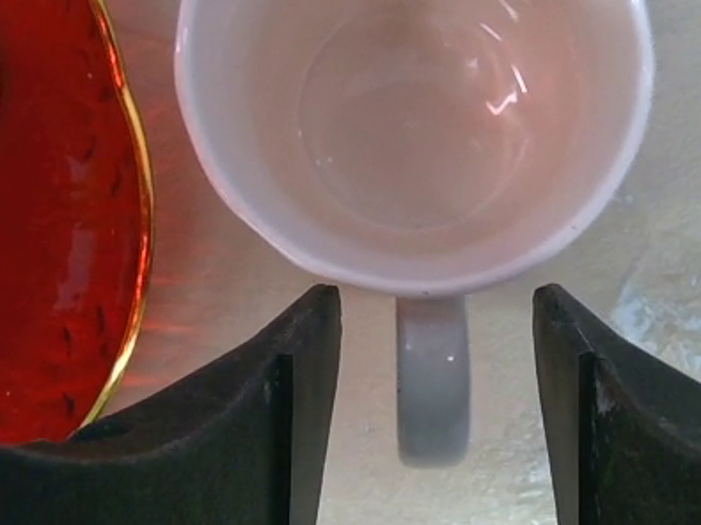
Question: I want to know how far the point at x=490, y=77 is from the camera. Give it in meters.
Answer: Depth: 0.195 m.

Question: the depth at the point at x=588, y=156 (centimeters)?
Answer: I'd say 13.0 cm.

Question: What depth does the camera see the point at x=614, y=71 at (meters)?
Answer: 0.126 m or so.

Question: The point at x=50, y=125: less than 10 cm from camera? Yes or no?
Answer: no

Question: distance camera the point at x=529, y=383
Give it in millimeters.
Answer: Depth: 215 mm.

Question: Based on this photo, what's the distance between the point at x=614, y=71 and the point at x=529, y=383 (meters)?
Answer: Just about 0.116 m.

